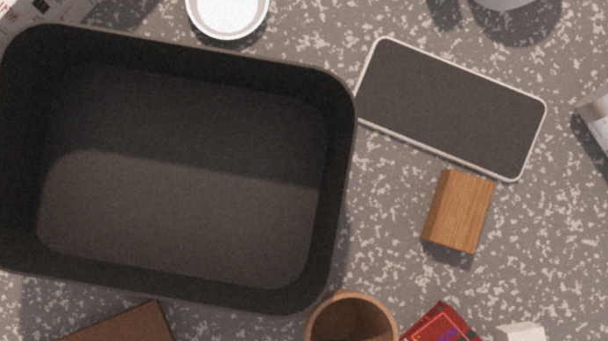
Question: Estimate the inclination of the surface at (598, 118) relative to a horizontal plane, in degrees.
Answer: 68 deg

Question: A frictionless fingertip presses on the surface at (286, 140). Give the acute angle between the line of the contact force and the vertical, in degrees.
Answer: 0 deg

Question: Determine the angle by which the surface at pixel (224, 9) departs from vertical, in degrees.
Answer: 90 deg

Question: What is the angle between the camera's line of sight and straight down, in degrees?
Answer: 6 deg

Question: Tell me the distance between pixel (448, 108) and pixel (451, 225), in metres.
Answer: 0.10 m

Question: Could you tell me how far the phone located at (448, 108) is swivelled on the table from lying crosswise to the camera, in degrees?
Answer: 22 deg

